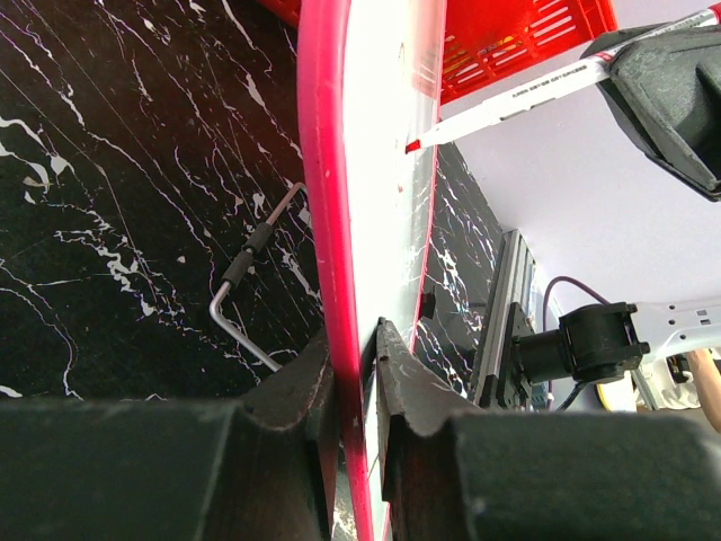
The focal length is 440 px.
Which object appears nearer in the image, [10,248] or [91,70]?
[10,248]

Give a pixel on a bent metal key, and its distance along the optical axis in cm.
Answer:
(238, 266), 27.6 cm

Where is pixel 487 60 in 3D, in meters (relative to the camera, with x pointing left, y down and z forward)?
(-0.141, -0.241, 0.490)

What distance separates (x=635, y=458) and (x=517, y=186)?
78.7cm

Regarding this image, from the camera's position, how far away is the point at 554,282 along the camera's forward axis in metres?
0.831

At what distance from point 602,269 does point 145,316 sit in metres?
0.824

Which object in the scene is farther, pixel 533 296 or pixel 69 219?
pixel 533 296

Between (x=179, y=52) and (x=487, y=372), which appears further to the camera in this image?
(x=487, y=372)

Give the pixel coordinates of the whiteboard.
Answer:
(383, 135)

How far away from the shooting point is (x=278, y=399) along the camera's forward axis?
0.082 m

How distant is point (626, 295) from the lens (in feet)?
2.780

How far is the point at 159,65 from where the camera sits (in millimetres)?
280

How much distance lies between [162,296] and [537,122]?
0.647 metres

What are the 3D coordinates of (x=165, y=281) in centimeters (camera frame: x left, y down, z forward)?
(10.7, 0.4, 23.7)

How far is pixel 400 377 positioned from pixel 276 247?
0.229 m

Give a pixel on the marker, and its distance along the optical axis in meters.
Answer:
[518, 96], 0.165 meters

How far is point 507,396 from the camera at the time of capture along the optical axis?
0.512 metres

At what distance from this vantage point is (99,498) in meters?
0.030

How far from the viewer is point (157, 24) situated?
0.289m

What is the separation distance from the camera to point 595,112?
0.656 m
